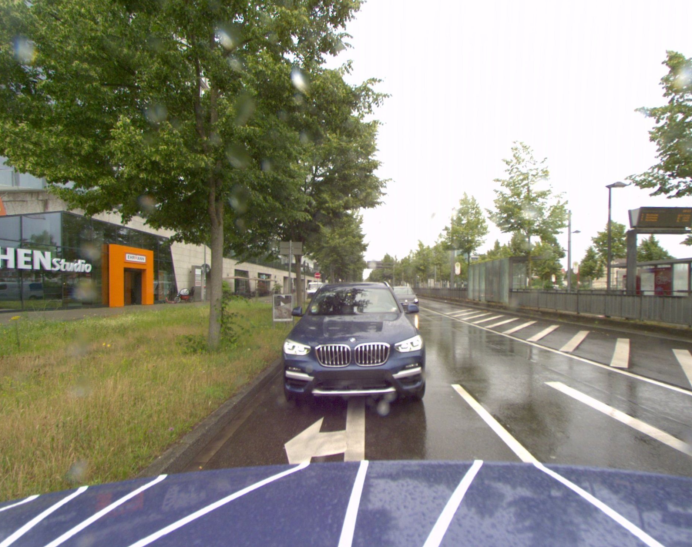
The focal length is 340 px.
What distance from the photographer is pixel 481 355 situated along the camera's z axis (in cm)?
776

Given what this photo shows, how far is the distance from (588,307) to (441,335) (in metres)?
5.52

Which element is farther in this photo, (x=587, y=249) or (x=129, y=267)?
(x=587, y=249)

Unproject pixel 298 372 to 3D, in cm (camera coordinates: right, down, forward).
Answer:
(-54, 116, 390)

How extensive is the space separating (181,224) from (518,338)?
9.62 m

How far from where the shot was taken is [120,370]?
5.85m

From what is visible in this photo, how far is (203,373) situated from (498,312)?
52.9 feet

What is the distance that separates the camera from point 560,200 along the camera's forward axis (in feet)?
51.5

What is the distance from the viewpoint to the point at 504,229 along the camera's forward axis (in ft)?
52.9

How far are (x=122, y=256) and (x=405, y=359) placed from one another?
80.6 ft

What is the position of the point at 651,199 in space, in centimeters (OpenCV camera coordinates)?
(823, -197, 869)

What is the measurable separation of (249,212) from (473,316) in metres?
12.8

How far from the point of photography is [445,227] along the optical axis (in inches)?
1077

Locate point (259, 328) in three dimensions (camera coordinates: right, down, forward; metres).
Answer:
(-2.88, 1.88, 11.54)

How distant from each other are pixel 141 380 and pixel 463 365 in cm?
585

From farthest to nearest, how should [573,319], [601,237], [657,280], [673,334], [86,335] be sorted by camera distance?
1. [601,237]
2. [657,280]
3. [573,319]
4. [86,335]
5. [673,334]

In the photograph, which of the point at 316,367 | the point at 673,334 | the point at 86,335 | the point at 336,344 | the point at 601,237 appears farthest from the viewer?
the point at 601,237

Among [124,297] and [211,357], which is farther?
[124,297]

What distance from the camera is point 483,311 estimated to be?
19.8 metres

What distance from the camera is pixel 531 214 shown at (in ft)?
51.2

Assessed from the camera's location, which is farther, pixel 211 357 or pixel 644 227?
pixel 644 227

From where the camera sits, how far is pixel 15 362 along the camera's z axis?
659cm

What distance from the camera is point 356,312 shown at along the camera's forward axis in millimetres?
7264
